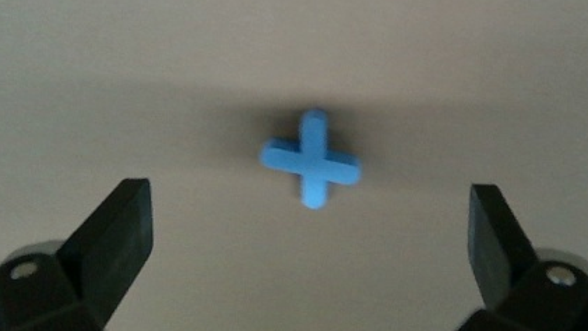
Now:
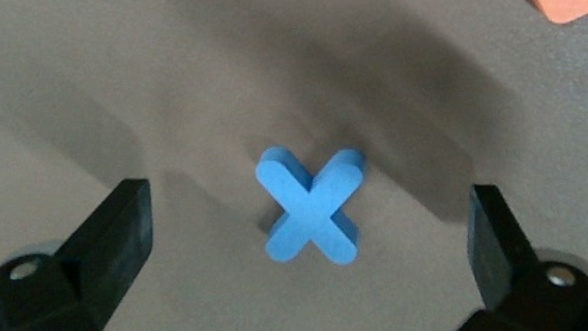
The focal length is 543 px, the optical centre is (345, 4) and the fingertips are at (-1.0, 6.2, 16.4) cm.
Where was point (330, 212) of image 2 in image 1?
[323, 156]
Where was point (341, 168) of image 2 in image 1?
[309, 124]
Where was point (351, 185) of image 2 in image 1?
[323, 130]
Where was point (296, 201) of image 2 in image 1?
[298, 163]
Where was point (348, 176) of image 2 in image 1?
[317, 126]
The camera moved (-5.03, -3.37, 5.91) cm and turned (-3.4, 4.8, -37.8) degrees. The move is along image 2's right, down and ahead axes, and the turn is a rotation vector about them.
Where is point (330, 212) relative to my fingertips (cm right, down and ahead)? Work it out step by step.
Same point in image 1: (323, 156)
Lens distortion: small
Without the rotation = (323, 156) rotated by (3.4, -4.8, 37.8) degrees = (202, 66)
Disparity in y = 66 − 212 = -146 px
Pixels from centre = 66 − 4 = 62 px
Depth = (focal length × move down − pixels from centre × move ahead) ÷ disparity = (543 × (-3.37) − 62 × 5.91) ÷ (-146) = (-1829.91 − 366.42) ÷ (-146) = -2196.33 ÷ (-146) = 15.0 cm
Right of the camera = (x − centre x) × depth ÷ focal length = (330 − 345) × 15.0 ÷ 543 = -0.4 cm
Down from the camera = (y − centre y) × depth ÷ focal length = (212 − 4) × 15.0 ÷ 543 = 5.7 cm
Offset = (right, down, depth) − fingertips = (-0.4, 5.7, 15.0) − (-1.0, 6.2, 16.4) = (0.6, -0.5, -1.4) cm
If I closed now, would that point be between the fingertips? yes
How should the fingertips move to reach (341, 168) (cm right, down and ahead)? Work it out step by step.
Same point in image 1: (309, 124)
Lens distortion: small
Without the rotation = (309, 124) rotated by (3.4, -4.8, 37.8) degrees = (210, 33)
Disparity in y = 33 − 168 = -135 px
Pixels from centre = 33 − 4 = 29 px
Depth = (focal length × move down − pixels from centre × move ahead) ÷ disparity = (543 × (-3.37) − 29 × 5.91) ÷ (-135) = (-1829.91 − 171.39) ÷ (-135) = -2001.3 ÷ (-135) = 14.8 cm
Right of the camera = (x − centre x) × depth ÷ focal length = (341 − 345) × 14.8 ÷ 543 = -0.1 cm
Down from the camera = (y − centre y) × depth ÷ focal length = (168 − 4) × 14.8 ÷ 543 = 4.5 cm
Offset = (right, down, depth) − fingertips = (-0.1, 4.5, 14.8) − (-1.0, 6.2, 16.4) = (0.9, -1.7, -1.6) cm
If I closed now, would that point be between the fingertips? no
